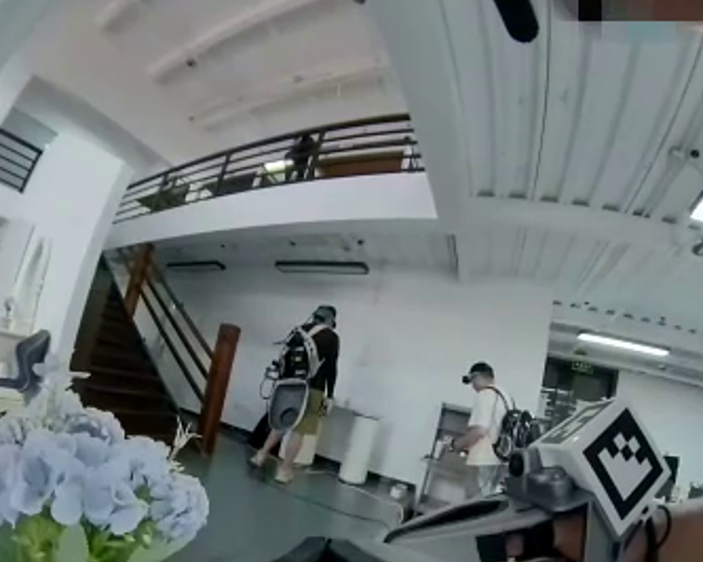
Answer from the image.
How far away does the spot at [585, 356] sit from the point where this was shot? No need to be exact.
Around 4.04 m
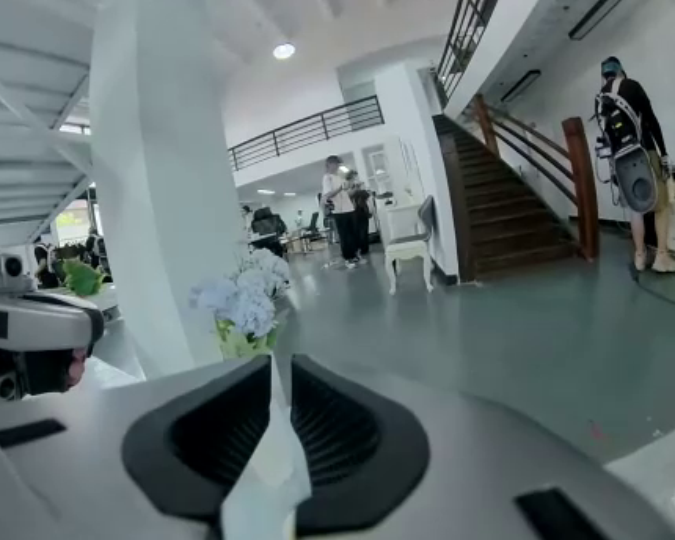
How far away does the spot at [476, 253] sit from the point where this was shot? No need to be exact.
Around 2.28 m
